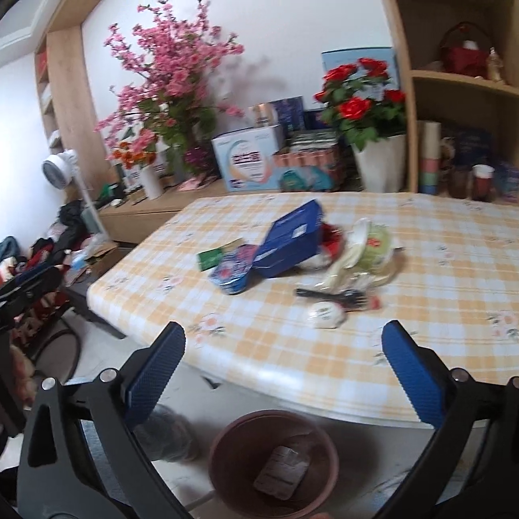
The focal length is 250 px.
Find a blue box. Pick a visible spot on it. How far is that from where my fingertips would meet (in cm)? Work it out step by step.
Where the fingertips would meet: at (286, 323), depth ≈ 12.9 cm
Blue box: at (294, 238), depth ≈ 39.3 cm
Forward = object depth − fingertip depth = 39.3 − 12.9 = 26.4 cm
Right of the fingertips ≈ 1.4 cm
Down from the fingertips ≈ -6.4 cm
Distance = √(forward² + right² + down²) = √(26.4² + 1.4² + (-6.4)²) = 27.2 cm
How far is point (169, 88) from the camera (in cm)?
59.9
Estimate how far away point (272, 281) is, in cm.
44.2
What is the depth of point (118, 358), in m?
0.932
